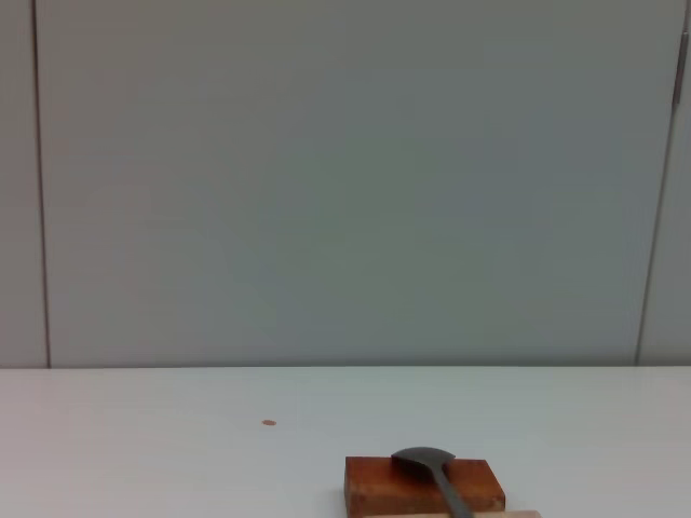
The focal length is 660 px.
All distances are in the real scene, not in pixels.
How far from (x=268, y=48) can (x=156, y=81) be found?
69 mm

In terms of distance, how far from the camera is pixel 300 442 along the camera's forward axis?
33.1 cm

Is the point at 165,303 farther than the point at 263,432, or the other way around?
the point at 165,303

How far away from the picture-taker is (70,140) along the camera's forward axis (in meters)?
0.390

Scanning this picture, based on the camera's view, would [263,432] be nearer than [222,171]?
Yes

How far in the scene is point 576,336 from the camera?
466 mm

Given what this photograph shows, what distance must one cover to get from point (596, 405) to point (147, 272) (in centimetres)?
28.6

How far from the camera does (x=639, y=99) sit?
435mm

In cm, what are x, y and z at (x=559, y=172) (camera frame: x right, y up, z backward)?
(14.7, 6.0, -43.9)

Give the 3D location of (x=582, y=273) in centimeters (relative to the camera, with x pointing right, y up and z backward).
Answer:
(16.9, -0.8, -45.7)

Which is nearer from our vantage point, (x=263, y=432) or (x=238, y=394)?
(x=263, y=432)

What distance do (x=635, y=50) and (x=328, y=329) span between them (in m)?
0.269

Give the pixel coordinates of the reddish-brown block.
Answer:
[373,487]

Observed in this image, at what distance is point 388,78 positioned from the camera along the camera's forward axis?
40.7 centimetres

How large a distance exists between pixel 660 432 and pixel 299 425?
0.198 meters

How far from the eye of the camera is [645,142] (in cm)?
44.2

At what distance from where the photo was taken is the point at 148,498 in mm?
277

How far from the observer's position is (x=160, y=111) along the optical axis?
39.3cm
